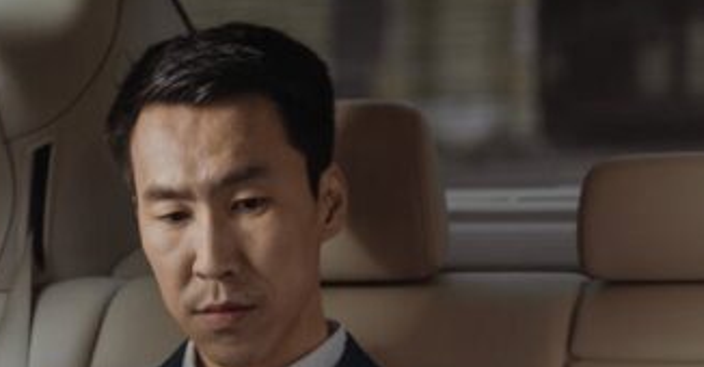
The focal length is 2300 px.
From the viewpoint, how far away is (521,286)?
100 inches

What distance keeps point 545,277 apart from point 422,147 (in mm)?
255

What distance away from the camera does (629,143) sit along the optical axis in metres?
2.38

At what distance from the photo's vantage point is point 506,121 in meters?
3.21

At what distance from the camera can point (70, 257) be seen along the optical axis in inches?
115

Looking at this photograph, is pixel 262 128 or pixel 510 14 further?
pixel 510 14

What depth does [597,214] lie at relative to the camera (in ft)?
7.33

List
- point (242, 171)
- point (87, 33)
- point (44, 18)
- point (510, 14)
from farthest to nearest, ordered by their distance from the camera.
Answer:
point (510, 14) > point (87, 33) > point (242, 171) > point (44, 18)

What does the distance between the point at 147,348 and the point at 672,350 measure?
638mm

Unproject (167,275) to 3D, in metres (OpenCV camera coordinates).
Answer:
(-0.19, 0.09, 2.31)

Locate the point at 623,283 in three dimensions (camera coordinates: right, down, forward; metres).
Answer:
(0.27, 0.10, 2.27)

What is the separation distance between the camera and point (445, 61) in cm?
330

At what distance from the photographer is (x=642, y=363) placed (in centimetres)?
226

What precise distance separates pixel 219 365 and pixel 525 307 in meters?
0.39

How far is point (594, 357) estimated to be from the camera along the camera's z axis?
233cm

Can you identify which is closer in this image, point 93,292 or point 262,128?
point 262,128

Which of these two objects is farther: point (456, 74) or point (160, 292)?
point (456, 74)

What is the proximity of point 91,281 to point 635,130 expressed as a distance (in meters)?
0.71

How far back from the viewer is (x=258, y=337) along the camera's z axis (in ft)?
7.39

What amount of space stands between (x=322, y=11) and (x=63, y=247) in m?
0.48

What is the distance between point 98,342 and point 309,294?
46cm

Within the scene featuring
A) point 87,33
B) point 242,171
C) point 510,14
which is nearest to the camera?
point 242,171

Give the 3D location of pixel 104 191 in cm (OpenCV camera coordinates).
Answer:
(-30, 1, 282)
